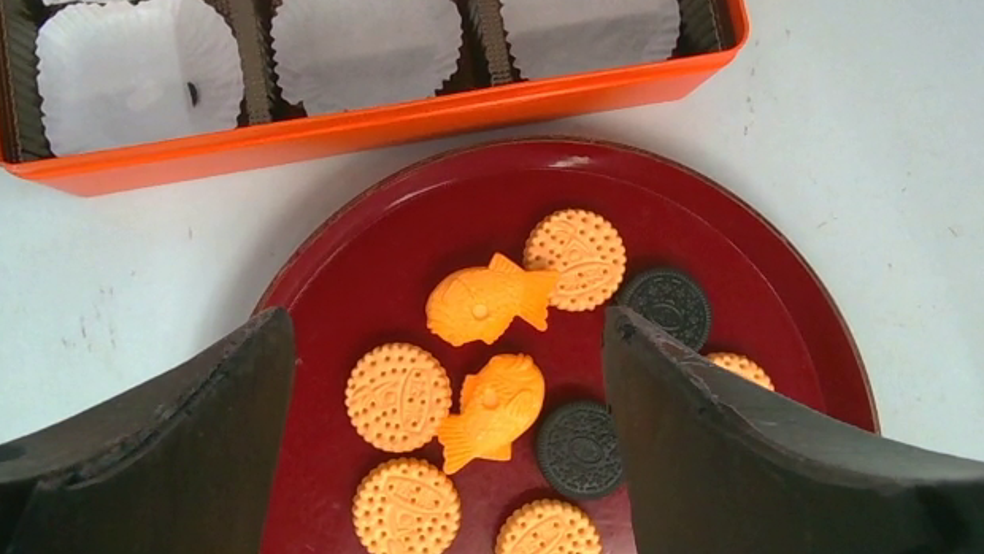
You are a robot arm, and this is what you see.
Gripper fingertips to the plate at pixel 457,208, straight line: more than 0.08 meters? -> Yes.
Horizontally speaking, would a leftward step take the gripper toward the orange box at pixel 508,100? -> No.
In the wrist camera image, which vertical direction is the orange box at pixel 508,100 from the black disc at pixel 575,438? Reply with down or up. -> Up.
